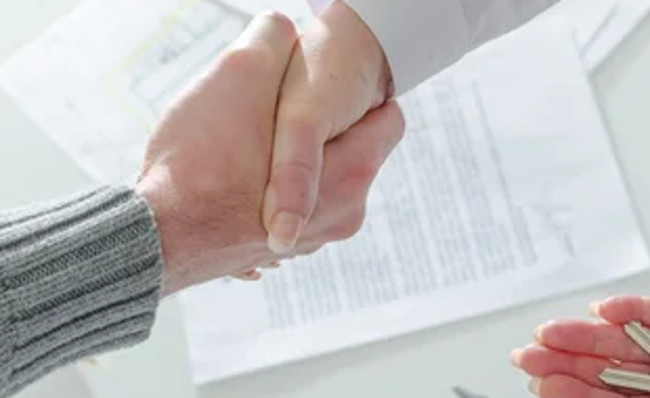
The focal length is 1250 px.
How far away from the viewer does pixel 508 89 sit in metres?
0.98

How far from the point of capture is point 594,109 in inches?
37.7

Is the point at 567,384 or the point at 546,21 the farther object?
the point at 546,21

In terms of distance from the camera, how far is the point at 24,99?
3.39 ft

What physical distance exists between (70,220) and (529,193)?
0.34 meters

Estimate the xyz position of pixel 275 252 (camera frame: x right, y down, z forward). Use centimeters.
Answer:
(-3, 4, 86)

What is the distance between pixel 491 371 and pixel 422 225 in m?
0.12

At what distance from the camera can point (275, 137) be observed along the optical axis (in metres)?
0.88

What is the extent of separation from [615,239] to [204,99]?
31cm

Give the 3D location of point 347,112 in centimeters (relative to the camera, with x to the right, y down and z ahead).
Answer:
(2, -6, 87)

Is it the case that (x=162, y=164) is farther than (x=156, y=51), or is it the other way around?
(x=156, y=51)

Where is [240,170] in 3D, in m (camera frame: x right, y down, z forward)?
(-0.06, -0.02, 0.87)

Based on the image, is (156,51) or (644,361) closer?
(644,361)

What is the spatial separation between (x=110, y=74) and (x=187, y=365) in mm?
270

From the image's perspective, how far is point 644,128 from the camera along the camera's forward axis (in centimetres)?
95

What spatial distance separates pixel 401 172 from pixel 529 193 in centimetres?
10

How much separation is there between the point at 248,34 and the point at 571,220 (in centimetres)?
27

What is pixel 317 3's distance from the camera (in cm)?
92

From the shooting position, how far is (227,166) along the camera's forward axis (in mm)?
864

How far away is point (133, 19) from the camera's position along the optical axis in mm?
1056

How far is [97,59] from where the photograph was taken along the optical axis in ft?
3.42
